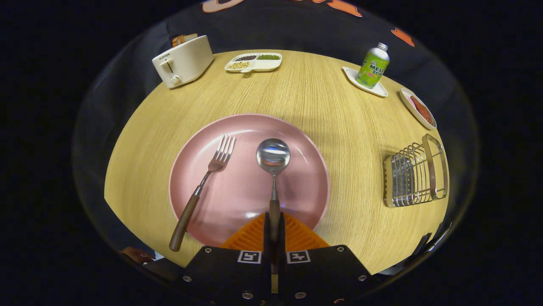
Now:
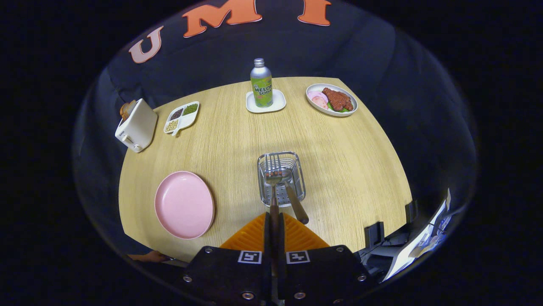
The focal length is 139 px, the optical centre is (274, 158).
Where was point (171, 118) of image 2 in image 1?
[238, 59]
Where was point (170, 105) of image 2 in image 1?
[233, 52]
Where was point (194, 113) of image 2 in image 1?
[276, 61]
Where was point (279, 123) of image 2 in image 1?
[386, 109]
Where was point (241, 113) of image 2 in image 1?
[341, 81]
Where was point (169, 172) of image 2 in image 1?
[220, 117]
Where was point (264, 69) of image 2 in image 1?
[385, 53]
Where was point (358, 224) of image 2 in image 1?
[421, 234]
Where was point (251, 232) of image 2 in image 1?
on the gripper
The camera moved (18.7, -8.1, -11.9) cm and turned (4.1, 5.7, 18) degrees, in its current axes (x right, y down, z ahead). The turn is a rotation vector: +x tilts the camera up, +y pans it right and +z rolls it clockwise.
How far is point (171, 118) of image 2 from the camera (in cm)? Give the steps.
In image 1: (238, 59)
Lens distortion: too large to triangulate
Depth by eye ≈ 44.2 cm
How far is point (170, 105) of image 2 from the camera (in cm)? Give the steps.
In image 1: (233, 52)
Lens distortion: too large to triangulate
Depth by eye ≈ 51.9 cm
